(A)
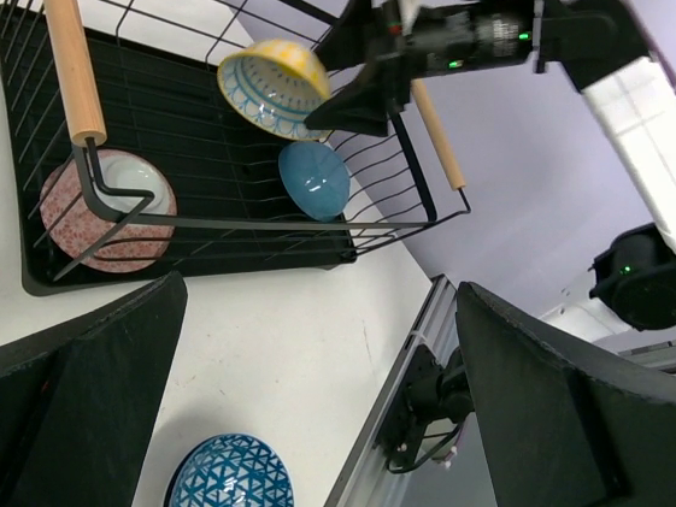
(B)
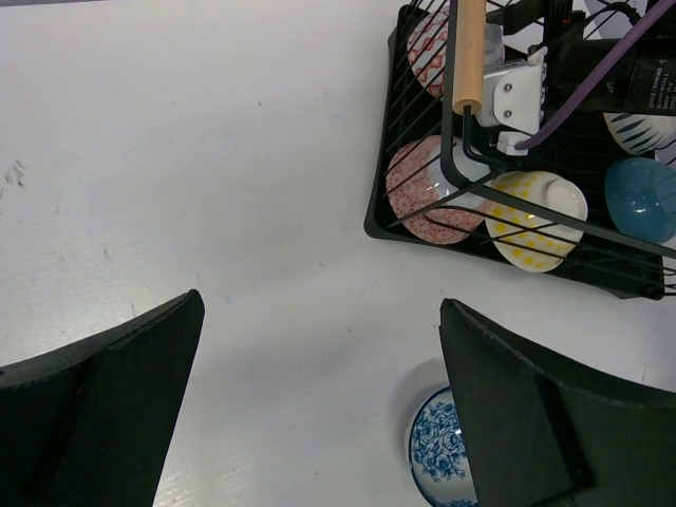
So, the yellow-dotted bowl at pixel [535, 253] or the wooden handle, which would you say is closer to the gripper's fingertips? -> the wooden handle
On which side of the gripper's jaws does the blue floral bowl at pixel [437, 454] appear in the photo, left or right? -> right
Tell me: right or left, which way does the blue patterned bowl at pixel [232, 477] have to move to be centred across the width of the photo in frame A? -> right
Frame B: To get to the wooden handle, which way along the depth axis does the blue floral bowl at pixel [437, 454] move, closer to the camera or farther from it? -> closer
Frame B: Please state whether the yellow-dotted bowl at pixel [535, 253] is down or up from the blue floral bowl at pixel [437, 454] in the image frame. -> up
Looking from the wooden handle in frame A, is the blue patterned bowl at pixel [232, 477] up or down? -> down
